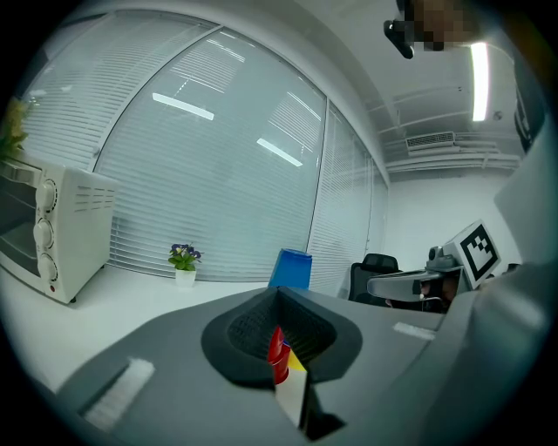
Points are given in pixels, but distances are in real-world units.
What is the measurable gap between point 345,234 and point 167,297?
123.8 cm

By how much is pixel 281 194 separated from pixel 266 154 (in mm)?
222

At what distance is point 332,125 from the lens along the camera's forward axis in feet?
3.296

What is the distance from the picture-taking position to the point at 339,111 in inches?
42.01

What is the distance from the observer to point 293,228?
74.6cm

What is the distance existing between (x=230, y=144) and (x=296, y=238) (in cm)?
60.3

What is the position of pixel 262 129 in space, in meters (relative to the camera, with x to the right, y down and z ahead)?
(-0.091, -0.477, 0.603)

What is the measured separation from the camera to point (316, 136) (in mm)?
851

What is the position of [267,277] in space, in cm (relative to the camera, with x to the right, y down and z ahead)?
(-6.8, 30.2, 65.7)

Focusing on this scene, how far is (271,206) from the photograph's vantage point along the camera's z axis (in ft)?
2.159

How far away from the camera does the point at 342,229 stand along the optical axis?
3.493 ft

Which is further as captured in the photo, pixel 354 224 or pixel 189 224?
pixel 354 224

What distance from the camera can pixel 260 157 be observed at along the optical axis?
1.991 ft

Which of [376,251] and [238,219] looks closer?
[238,219]

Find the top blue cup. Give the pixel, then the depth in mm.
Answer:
(290, 268), 173 mm

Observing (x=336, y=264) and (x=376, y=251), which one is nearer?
(x=336, y=264)

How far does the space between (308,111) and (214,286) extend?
1203 mm

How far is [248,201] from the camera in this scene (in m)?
0.587
